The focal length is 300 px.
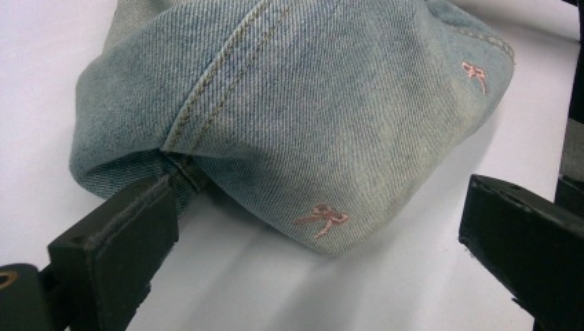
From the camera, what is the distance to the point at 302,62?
9.5cm

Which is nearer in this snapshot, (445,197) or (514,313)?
(514,313)

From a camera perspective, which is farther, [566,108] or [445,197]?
[566,108]

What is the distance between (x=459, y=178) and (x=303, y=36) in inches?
5.51

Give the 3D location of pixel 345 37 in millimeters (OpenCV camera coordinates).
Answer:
(18, -43, 100)

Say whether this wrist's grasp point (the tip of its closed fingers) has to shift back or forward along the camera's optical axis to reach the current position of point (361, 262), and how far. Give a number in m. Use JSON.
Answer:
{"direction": "forward", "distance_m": 0.026}

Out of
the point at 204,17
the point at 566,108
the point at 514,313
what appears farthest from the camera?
the point at 566,108

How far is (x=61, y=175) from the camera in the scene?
138 millimetres

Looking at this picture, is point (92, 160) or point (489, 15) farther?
point (489, 15)

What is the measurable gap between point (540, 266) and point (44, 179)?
0.599 ft

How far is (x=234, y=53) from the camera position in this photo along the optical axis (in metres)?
0.088

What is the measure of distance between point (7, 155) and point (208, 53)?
124 mm

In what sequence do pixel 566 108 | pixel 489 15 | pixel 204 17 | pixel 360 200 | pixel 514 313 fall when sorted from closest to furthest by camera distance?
pixel 204 17 → pixel 360 200 → pixel 514 313 → pixel 566 108 → pixel 489 15

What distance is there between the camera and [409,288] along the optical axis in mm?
136

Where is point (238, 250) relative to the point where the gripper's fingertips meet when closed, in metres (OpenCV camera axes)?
(-0.033, 0.030, 0.019)

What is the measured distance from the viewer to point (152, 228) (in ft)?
0.240

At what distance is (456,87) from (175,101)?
109mm

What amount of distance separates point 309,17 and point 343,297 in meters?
0.110

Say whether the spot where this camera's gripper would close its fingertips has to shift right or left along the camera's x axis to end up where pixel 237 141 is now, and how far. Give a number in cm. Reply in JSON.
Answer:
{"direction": "left", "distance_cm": 2.7}

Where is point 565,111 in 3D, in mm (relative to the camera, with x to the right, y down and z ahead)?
(225, -45, 245)

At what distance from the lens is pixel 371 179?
0.365 ft

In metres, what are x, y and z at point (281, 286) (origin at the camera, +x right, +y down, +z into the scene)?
(-0.004, 0.051, 0.127)

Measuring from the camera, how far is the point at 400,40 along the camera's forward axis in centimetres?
10.9

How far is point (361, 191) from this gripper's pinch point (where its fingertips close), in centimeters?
1.6

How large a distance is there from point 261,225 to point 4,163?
0.121 meters

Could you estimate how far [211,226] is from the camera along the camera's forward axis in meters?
0.137

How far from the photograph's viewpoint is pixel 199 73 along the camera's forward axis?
0.288 feet
